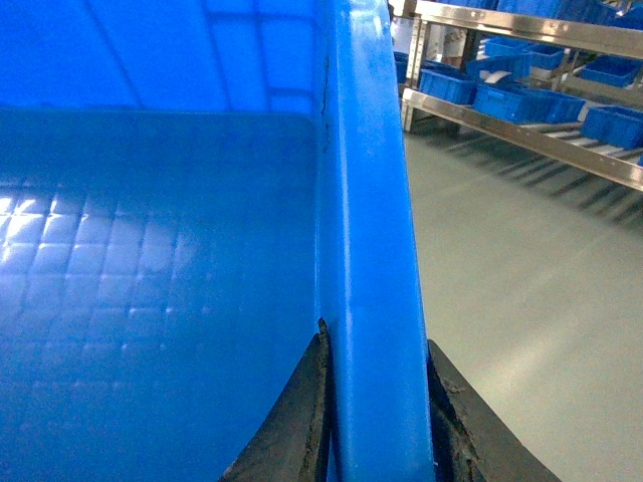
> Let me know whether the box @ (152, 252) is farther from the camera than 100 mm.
Yes.
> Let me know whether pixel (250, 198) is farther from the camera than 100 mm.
Yes.
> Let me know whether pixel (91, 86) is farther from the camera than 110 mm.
Yes.
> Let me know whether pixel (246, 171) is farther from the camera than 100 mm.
Yes.
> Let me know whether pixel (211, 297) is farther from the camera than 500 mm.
No.
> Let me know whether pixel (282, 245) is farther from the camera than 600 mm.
No.
